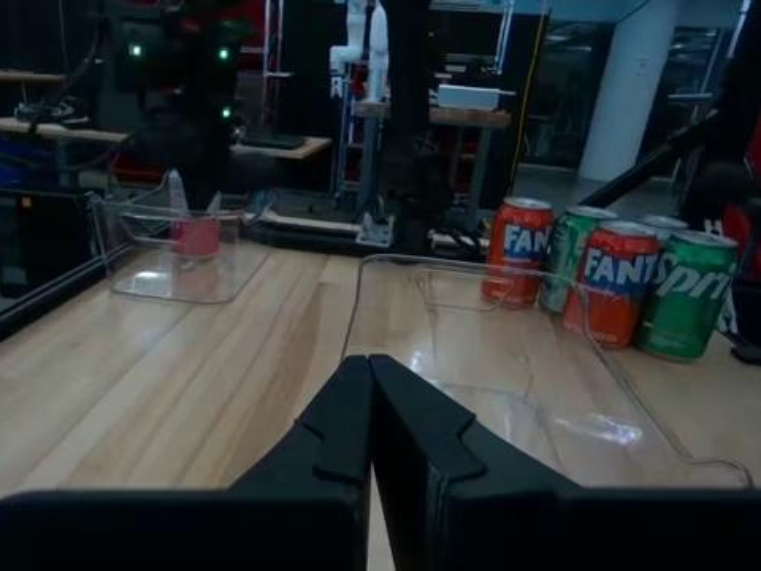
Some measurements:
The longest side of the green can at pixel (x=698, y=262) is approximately 126 millimeters.
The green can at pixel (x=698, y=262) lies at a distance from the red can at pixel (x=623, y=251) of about 64 millimeters.
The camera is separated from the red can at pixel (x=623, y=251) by 490 millimeters.
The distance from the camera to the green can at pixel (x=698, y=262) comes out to 475 millimeters.
